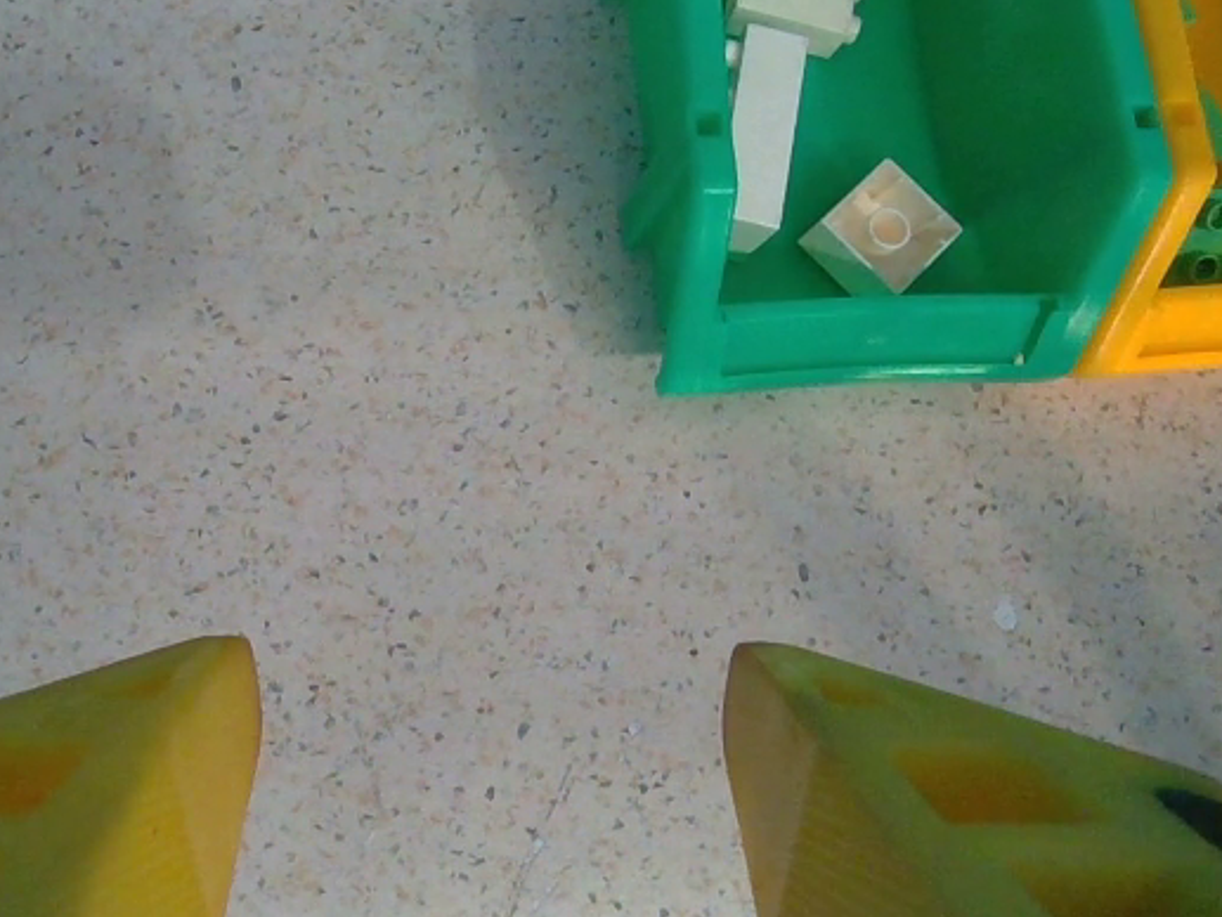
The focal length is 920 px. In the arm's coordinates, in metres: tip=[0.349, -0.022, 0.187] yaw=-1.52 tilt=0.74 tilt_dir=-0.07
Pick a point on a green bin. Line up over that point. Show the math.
Green bin: pixel (993, 72)
Where the gripper would land: (428, 633)
Offset right in the image ≈ 0.168 m
Offset up in the image ≈ 0.164 m
Image right, in the arm's axes = (cos(yaw), sin(yaw)) = (cos(-1.52), sin(-1.52)) = (0.051, -0.999)
Image up, in the arm's axes = (-sin(yaw), cos(yaw)) = (0.999, 0.051)
Move = offset right × image right + offset up × image up = 0.168 × (0.051, -0.999) + 0.164 × (0.999, 0.051) = (0.172, -0.159) m
Goal = tip + move = (0.349, -0.022) + (0.172, -0.159) = (0.521, -0.181) m
Length of the move = √(0.172² + (-0.159)²) = 0.234 m
Lined up before the move (within 0.02 m)? 0.234 ≥ 0.02, so no
